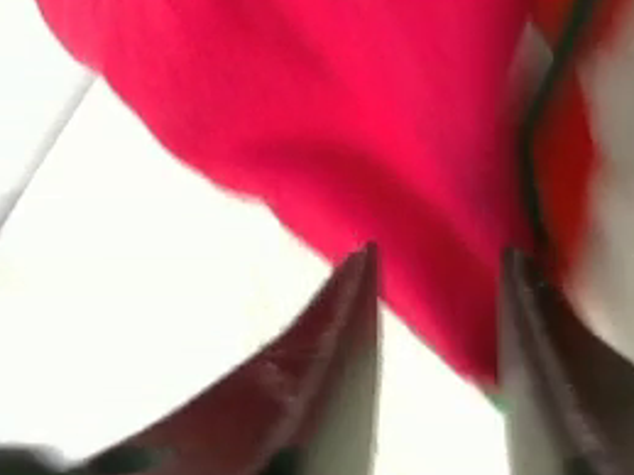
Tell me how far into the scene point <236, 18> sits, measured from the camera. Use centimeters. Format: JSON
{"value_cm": 19.0}
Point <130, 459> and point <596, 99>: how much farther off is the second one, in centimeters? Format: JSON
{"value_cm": 6.9}
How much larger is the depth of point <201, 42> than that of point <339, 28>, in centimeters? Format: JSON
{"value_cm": 3.0}
